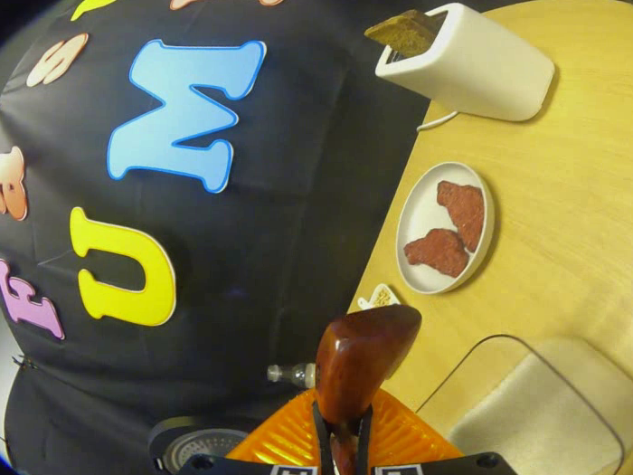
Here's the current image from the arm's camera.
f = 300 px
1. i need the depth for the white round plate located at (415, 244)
about 18 inches
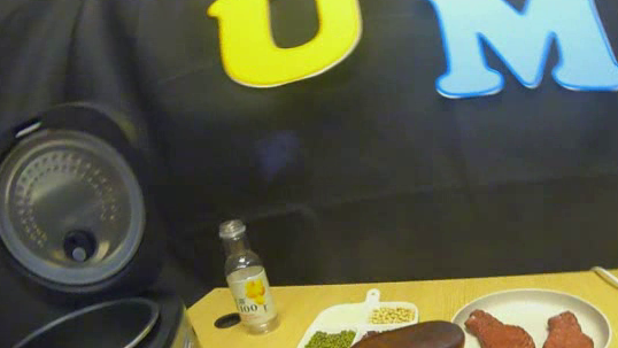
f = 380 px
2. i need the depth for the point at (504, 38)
about 23 inches
